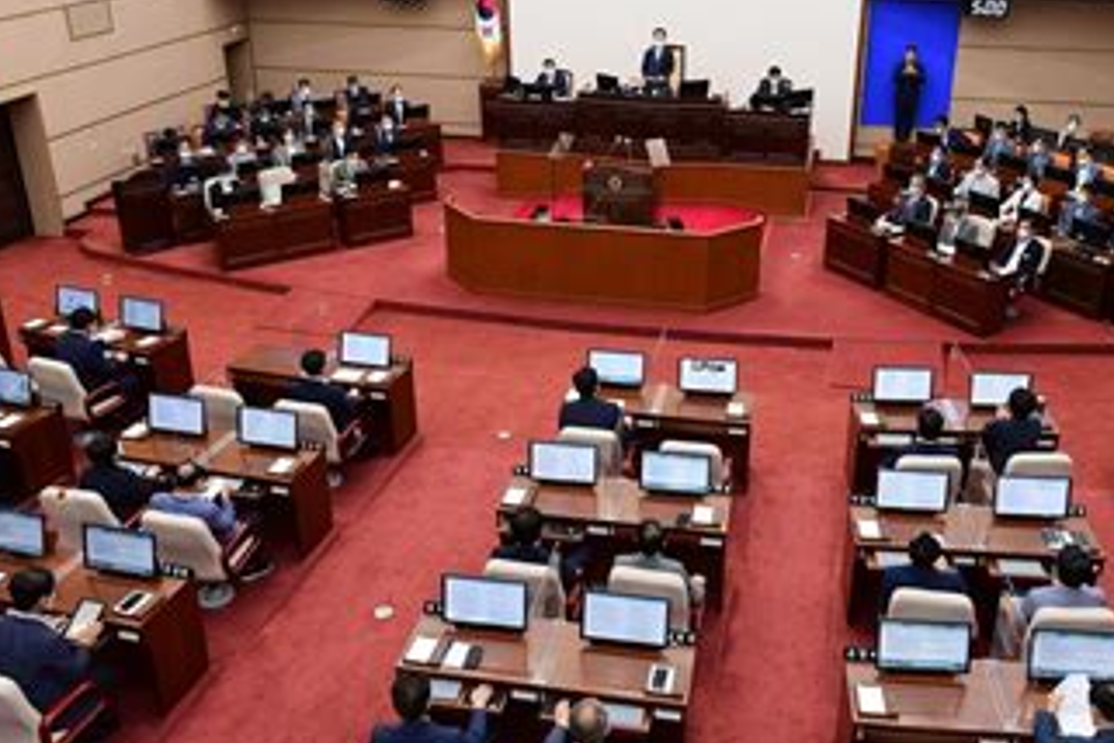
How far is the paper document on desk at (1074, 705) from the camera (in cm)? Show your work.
Endpoints: (1070, 674), (1078, 736)
True size ≈ 32.9 cm
Size in the image = √((1078 - 1070)² + (736 - 674)²) = 63 px
Focal length ≈ 1100 px
Depth = focal length × true size / size in the image = 1100 × 32.9 / 63 = 574.4 cm
